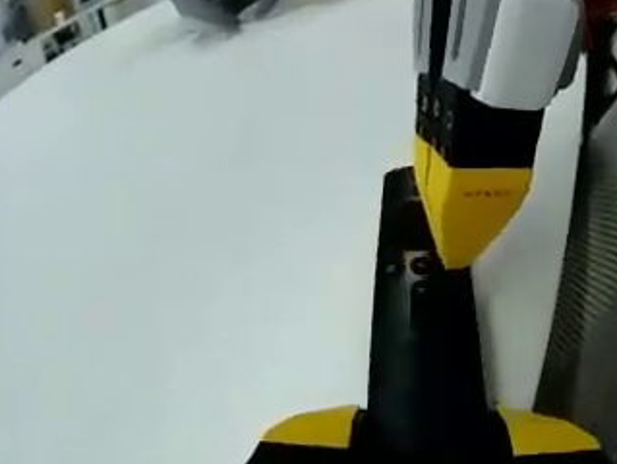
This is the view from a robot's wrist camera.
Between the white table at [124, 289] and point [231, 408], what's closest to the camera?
Point [231, 408].
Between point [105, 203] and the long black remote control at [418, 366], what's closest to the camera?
The long black remote control at [418, 366].
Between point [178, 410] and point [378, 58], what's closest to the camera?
Point [178, 410].
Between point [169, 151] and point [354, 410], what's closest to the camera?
Point [354, 410].
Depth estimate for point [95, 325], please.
About 19.1 cm.
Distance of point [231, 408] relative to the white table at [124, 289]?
About 9.7 cm.
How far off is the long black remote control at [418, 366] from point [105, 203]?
About 24.3 cm.
